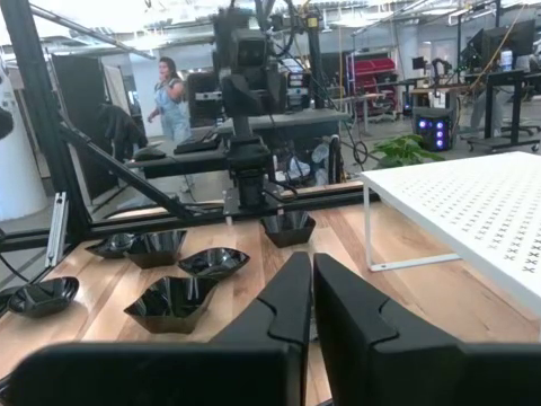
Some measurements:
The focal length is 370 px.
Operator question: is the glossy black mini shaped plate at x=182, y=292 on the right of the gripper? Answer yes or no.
no
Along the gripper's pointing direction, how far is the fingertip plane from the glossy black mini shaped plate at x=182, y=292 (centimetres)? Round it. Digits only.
31
